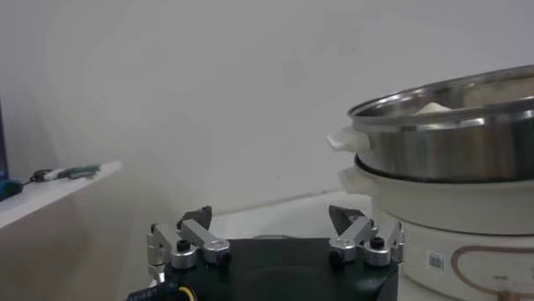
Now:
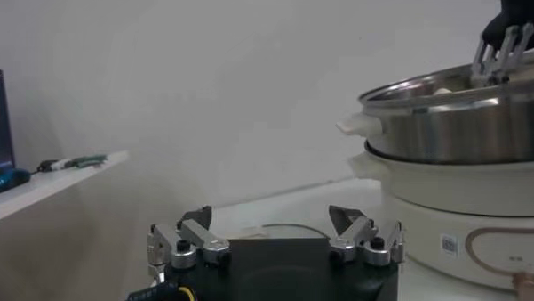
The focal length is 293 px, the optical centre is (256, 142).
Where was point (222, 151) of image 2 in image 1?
[217, 161]
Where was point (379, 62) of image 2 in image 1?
[373, 73]
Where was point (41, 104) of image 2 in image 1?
[36, 113]
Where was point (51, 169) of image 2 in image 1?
[44, 180]
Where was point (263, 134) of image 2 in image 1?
[257, 144]
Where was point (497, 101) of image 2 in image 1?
[483, 122]
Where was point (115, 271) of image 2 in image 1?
[109, 280]
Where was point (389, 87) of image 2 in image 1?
[379, 100]
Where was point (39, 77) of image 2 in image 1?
[35, 86]
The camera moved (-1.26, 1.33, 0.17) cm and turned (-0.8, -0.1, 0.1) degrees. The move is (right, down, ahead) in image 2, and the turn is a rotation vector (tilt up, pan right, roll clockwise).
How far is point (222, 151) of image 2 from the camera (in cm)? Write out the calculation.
Same point in image 1: (217, 161)
Lens distortion: small
With the camera's turn undone = (217, 161) rotated by (0.8, 0.1, -0.1) degrees = (218, 157)
Disparity in y = 157 - 151 = 6 px, too small to triangulate
Depth by eye ≈ 74.8 cm
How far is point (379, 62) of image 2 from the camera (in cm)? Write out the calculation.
Same point in image 1: (373, 73)
Lens distortion: small
With the camera's turn undone = (373, 73) rotated by (0.8, 0.1, -0.1) degrees = (374, 68)
Disparity in y = 68 - 62 = 6 px, too small to triangulate
Depth by eye ≈ 67.0 cm
